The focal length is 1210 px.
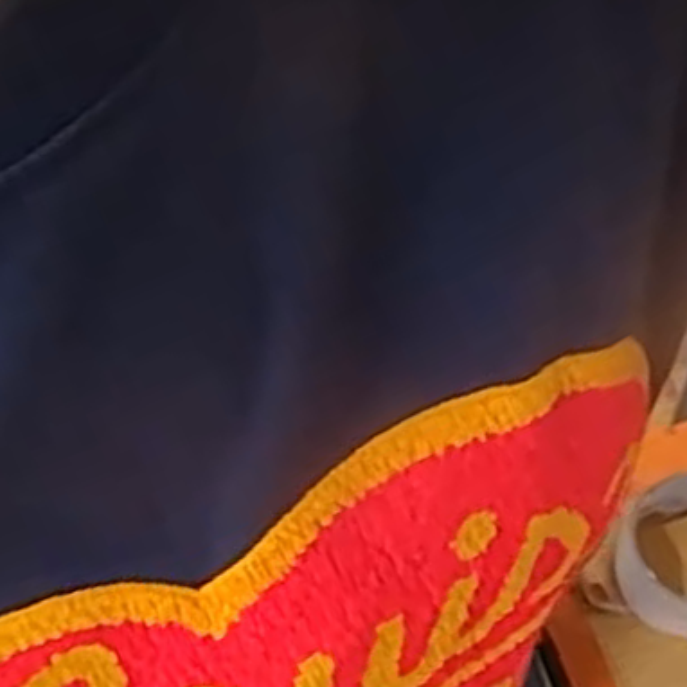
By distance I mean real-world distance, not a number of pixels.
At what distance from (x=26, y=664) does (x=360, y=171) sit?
0.12 metres

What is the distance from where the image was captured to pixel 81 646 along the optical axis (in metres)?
0.24

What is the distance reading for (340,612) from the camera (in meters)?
0.25

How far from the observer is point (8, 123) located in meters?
0.18

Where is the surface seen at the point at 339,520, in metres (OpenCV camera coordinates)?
(-0.001, 0.036, 0.242)

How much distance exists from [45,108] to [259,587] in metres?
0.11

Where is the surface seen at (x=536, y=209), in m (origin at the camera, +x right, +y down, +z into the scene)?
(0.036, -0.025, 0.229)

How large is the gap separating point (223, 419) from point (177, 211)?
0.04 meters

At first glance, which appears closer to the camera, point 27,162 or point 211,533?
point 27,162

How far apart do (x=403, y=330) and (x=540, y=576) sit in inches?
3.29

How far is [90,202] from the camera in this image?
0.19 m

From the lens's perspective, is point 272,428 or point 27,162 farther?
point 272,428

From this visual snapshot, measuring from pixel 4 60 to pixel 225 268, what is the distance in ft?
0.16

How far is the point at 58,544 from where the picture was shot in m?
0.23

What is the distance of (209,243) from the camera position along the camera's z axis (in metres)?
0.20

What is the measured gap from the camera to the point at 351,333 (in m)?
0.22

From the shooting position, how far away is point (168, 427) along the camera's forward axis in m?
0.22

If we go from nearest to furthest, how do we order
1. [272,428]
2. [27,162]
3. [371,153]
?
[27,162], [371,153], [272,428]

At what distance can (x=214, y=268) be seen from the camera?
0.20 meters

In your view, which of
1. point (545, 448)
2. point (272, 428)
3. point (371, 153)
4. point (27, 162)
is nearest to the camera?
point (27, 162)

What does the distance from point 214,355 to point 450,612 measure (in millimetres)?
90

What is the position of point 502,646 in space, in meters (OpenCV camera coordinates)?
(0.039, 0.074, 0.291)

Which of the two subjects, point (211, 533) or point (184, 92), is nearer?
point (184, 92)
